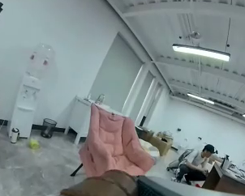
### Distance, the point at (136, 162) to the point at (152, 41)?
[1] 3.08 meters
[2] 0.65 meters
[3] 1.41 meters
1

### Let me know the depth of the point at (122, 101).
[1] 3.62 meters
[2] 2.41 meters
1

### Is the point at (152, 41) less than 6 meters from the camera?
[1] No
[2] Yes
2

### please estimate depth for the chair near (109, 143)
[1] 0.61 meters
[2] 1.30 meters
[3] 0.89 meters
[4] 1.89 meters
2

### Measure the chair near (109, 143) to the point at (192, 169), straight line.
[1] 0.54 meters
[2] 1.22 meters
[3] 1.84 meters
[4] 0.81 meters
3

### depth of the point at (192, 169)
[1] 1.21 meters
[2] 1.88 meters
2

